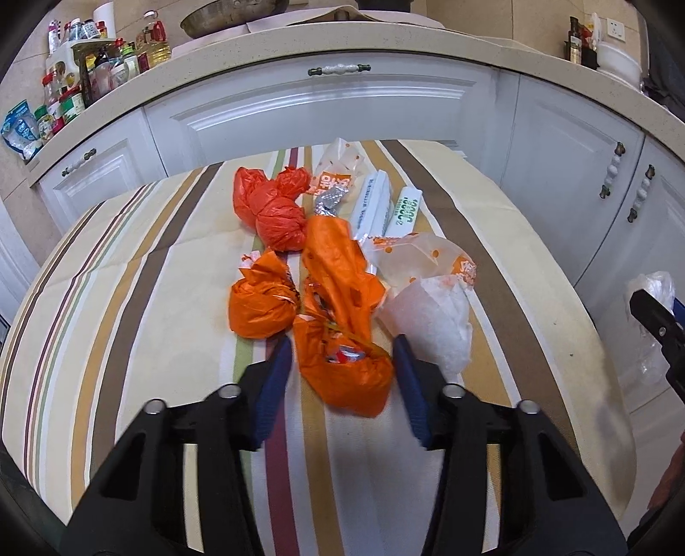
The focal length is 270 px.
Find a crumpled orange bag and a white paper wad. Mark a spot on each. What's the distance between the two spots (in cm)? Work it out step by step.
Crumpled orange bag: pixel (260, 303), depth ~ 13.6 cm
White paper wad: pixel (432, 316), depth ~ 11.6 cm
Difference across the image ~ 8.5 cm
Depth difference = 13.6 - 11.6 = 2.0 cm
Total distance = sqrt(difference across the image**2 + depth difference**2) = sqrt(8.5**2 + 2.0**2) = 8.7 cm
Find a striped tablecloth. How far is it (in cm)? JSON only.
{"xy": [128, 264], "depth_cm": 22.2}
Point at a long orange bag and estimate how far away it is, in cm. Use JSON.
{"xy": [342, 273], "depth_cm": 10.8}
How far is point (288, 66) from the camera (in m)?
0.369
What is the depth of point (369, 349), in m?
0.105
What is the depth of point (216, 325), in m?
0.166
